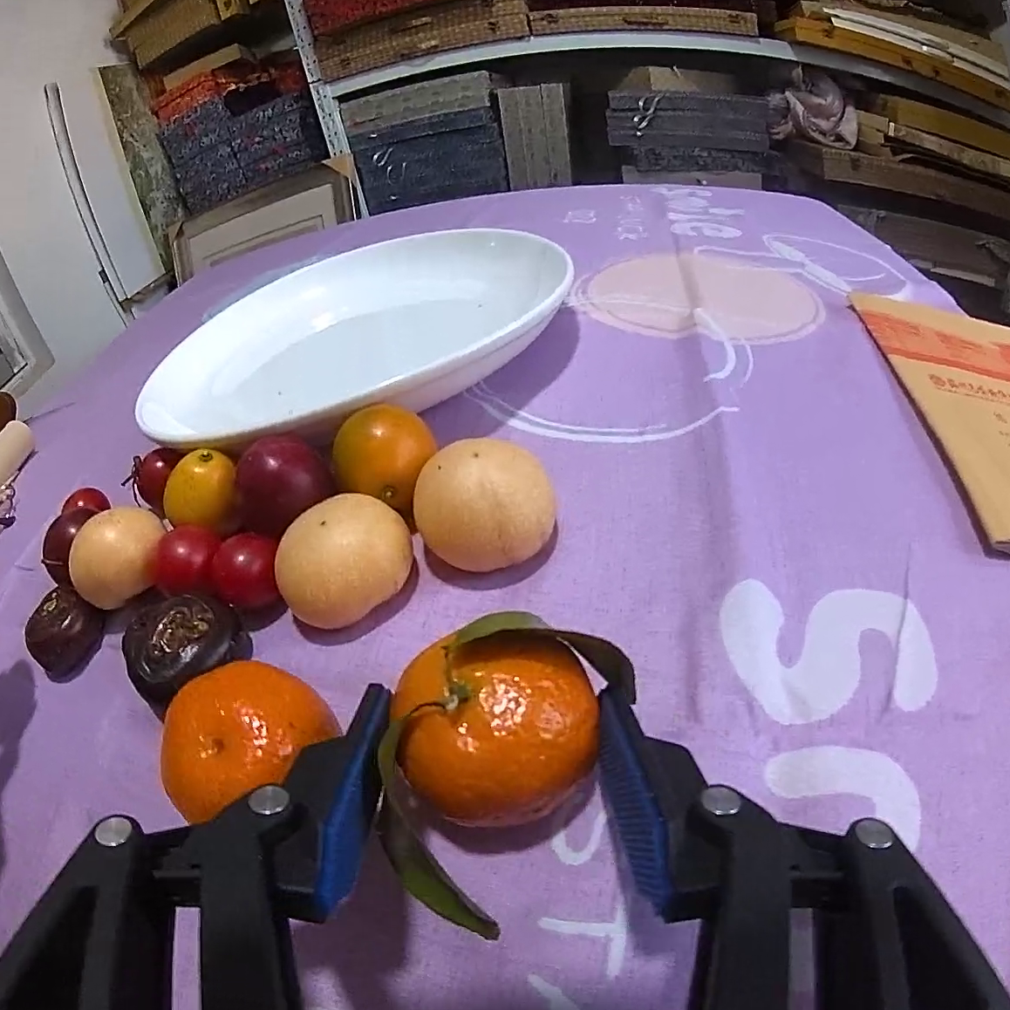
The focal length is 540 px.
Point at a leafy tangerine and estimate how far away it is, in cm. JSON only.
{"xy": [499, 734], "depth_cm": 9.7}
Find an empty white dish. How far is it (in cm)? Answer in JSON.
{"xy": [362, 342], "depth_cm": 29.2}
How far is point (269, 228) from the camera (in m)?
1.16
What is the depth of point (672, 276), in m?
0.31
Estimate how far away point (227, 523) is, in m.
0.19
